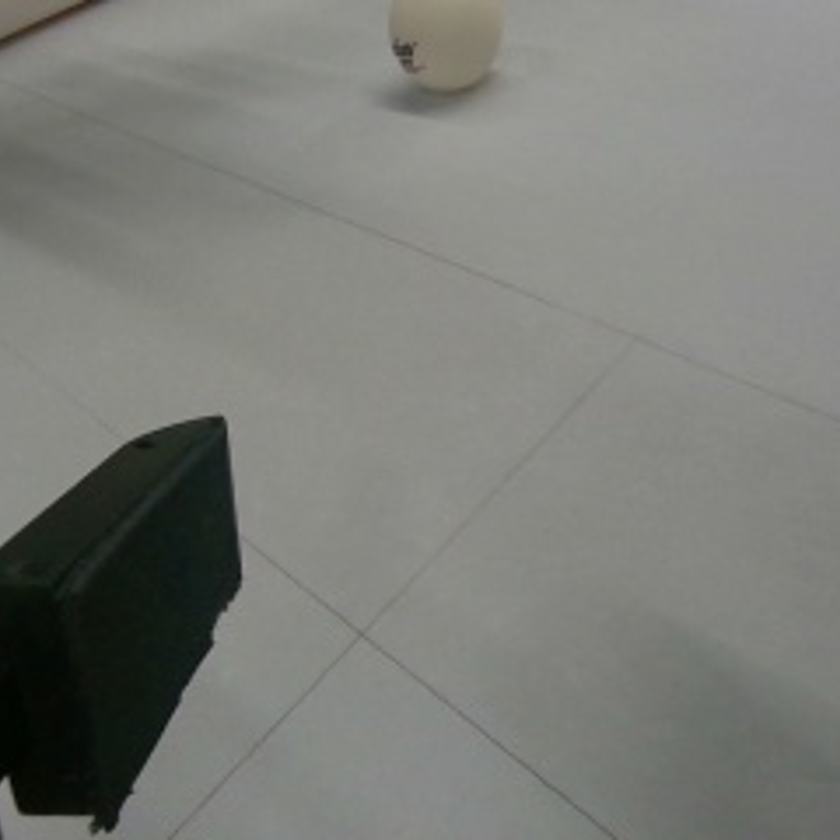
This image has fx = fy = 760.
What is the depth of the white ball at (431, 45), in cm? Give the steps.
Real span ~ 3.6 cm
Edge pixels: (393, 45), (498, 45)
Span in pixels = 498 - 393 = 105 px
Distance = focal length * real span / span in pixels = 760 * 3.6 / 105 = 26.1 cm
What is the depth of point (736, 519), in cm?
14.5
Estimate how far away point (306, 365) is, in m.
0.19
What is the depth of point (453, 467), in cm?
16.3
